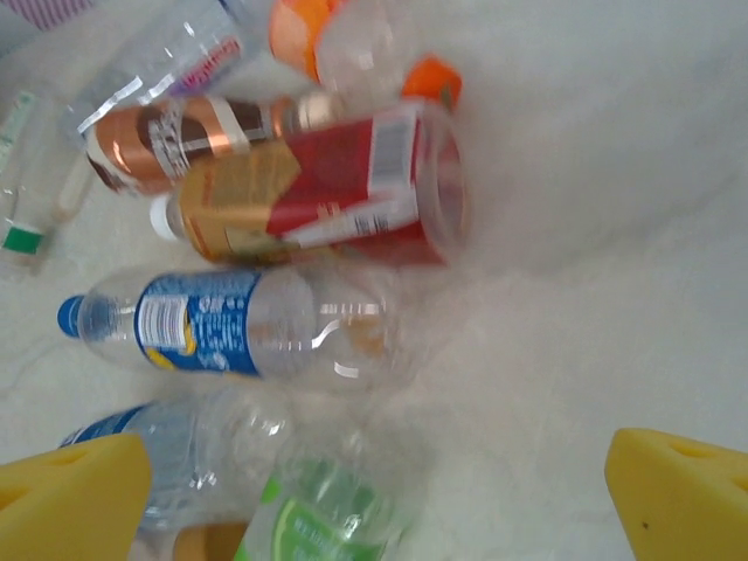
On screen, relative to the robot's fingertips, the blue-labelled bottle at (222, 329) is higher.
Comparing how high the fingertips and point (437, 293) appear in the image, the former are lower.
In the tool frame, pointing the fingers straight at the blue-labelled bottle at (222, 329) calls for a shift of 7.0 centimeters left and 4.1 centimeters down.
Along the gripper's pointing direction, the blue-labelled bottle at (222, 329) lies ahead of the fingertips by 11.3 centimeters.
